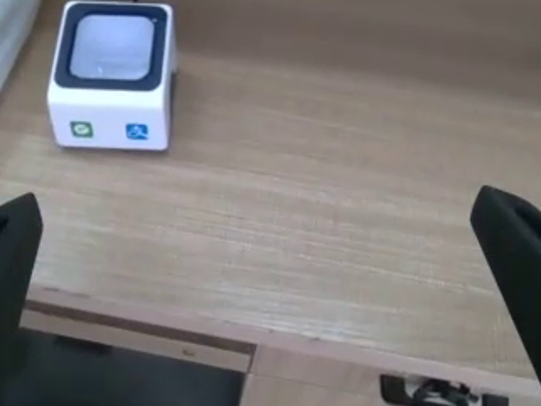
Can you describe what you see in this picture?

Between two black gripper fingers is a mostly bare wood-grain surface, with a white, boxy payment-code scanner at the upper left and part of a black object below the front edge.

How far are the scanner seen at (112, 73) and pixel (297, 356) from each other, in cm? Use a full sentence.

In the real scene, the scanner seen at (112, 73) and pixel (297, 356) are separated by 27.1 centimetres, point to point.

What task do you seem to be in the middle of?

Unclear; the open gripper is over a counter, holding nothing.

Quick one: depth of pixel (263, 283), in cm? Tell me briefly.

Pixel (263, 283) is at a depth of 40.7 centimetres.

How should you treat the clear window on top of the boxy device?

Gently, avoiding scratches and smudges.

